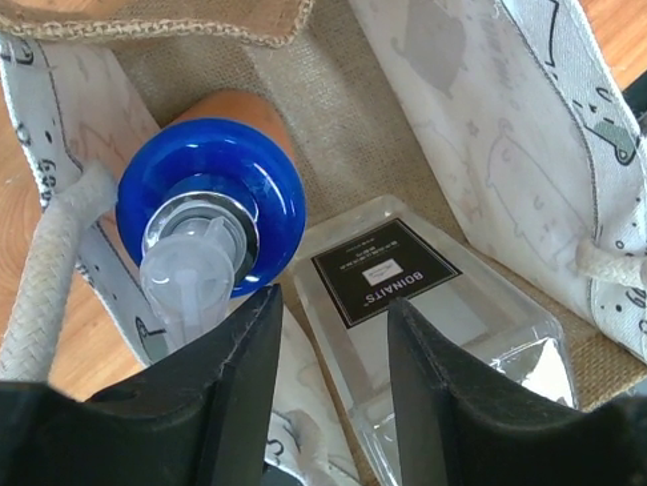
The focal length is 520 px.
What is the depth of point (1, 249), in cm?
26.8
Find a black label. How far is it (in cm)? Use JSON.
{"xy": [386, 264], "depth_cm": 23.5}
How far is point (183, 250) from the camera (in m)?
0.119
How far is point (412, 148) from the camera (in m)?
0.300
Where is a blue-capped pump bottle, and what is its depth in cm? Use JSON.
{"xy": [212, 201], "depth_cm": 13.3}
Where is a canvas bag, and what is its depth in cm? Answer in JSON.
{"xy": [350, 132], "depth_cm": 29.1}
